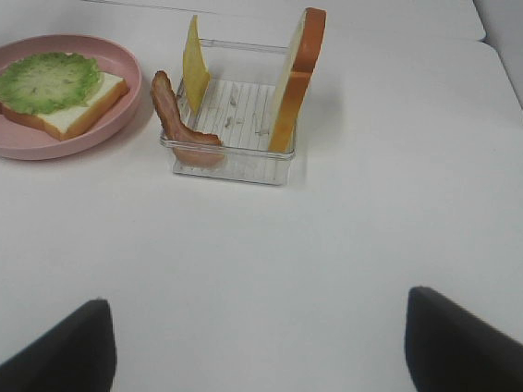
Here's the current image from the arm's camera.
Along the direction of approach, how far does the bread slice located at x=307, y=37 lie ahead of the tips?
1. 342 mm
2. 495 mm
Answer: 1. 342 mm
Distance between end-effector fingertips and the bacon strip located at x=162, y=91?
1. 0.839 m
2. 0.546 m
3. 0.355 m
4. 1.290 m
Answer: 3. 0.355 m
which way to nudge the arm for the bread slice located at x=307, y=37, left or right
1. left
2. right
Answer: 2. right
